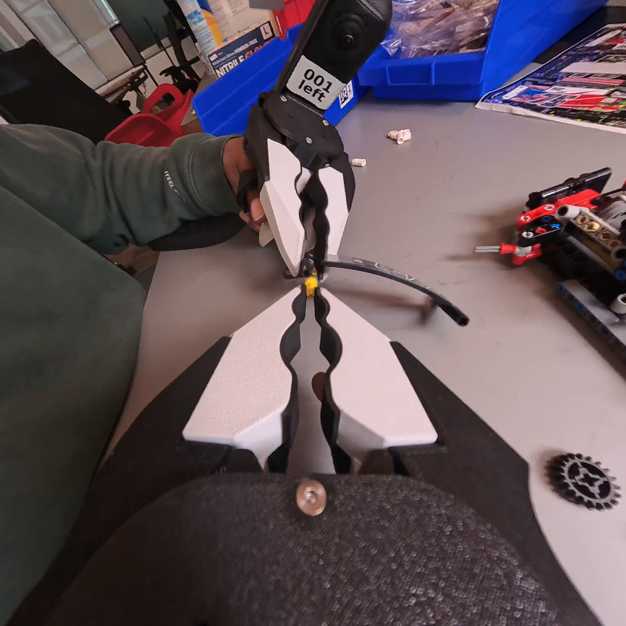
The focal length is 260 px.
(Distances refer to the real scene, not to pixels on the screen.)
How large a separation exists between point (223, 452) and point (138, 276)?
15.58 inches

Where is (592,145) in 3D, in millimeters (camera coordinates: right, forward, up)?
(241, 226, 144)

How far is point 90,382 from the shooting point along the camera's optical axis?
22.2 centimetres

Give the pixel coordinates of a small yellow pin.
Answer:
(309, 282)

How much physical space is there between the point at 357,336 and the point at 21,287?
0.915 feet

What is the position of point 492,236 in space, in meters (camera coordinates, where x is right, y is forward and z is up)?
(0.142, 0.208, 0.060)

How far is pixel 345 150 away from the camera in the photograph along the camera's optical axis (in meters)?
0.37

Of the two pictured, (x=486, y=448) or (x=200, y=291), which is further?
(x=200, y=291)

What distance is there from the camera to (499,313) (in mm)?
172

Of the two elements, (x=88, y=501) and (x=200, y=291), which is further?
(x=200, y=291)

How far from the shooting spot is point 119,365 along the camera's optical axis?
24.8cm

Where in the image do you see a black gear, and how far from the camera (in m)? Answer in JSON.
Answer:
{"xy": [581, 481], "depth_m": 0.114}

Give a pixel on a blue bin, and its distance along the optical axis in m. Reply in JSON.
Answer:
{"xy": [508, 61], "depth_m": 0.307}

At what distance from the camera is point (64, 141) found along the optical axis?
316 millimetres

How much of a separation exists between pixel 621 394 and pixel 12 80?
4.569 feet

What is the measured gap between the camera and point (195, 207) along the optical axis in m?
0.33

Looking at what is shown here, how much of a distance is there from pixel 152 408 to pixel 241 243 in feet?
0.93

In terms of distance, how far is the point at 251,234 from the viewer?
1.087 feet

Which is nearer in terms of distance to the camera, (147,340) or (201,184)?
(147,340)

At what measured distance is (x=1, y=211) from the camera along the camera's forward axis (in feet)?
0.74
